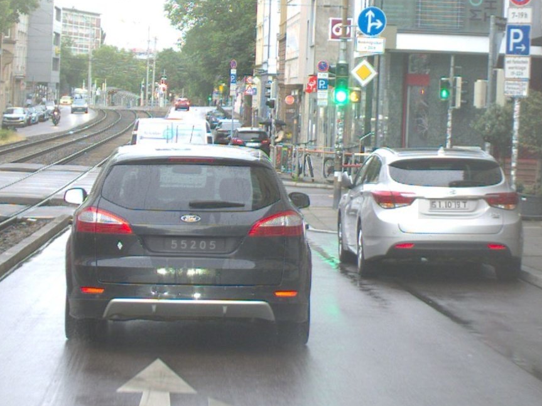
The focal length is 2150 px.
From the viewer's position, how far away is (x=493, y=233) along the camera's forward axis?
23.5 metres

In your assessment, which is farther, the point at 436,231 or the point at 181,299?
the point at 436,231

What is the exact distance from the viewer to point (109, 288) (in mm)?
14747

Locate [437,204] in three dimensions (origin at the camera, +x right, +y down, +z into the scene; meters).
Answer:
(1.81, 0.01, 23.55)

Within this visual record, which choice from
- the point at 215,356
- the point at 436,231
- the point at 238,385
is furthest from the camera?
the point at 436,231

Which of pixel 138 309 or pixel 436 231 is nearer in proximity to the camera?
pixel 138 309

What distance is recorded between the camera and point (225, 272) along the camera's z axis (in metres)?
14.6

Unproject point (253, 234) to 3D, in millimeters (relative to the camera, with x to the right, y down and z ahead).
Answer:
(-118, 214, 14706)

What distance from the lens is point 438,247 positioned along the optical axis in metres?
23.5

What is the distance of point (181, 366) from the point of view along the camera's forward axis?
14.9 m

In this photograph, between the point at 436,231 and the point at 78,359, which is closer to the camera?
the point at 78,359

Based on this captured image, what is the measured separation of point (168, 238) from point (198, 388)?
1.49 metres

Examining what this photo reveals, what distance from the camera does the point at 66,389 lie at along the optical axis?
13040mm

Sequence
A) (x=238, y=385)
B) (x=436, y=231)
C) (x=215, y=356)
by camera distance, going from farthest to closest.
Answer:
(x=436, y=231)
(x=215, y=356)
(x=238, y=385)

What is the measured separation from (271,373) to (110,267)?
138 centimetres

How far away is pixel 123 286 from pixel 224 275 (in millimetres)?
697

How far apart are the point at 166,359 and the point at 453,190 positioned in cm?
880

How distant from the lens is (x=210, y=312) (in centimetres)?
1466

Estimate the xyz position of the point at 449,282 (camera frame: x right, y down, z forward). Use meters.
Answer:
(1.95, 0.86, 23.59)

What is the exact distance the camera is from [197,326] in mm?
14799

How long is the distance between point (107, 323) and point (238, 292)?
37.5 inches

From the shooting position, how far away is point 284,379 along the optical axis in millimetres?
14175

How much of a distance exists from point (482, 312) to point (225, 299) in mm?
9245
